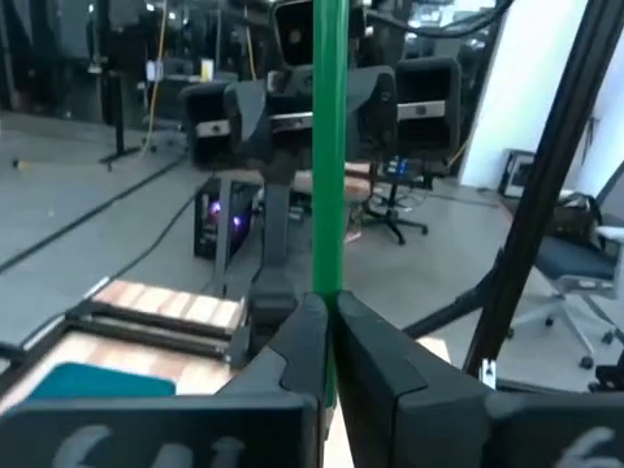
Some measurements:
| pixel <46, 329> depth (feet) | 2.4 |
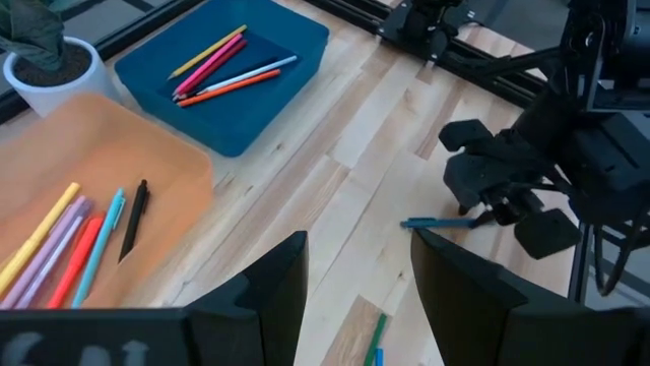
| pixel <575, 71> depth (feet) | 0.8 |
